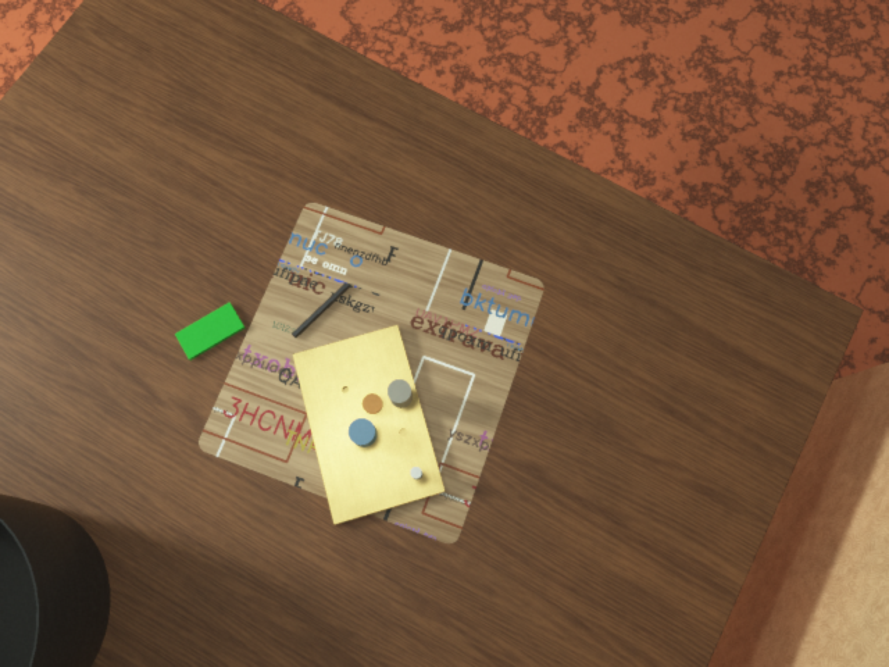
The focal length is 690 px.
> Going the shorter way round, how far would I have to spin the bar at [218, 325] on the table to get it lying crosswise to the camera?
33°
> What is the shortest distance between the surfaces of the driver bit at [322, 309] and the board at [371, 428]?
2 cm
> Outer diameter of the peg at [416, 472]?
1 cm
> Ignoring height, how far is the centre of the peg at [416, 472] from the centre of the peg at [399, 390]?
8 cm
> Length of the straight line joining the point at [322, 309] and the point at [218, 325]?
12 cm
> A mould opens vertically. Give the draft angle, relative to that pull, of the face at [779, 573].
0°
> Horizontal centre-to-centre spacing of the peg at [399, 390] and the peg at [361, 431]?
6 cm
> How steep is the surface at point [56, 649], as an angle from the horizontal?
88°
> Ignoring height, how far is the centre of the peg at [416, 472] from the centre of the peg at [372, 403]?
9 cm
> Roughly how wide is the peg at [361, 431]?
3 cm
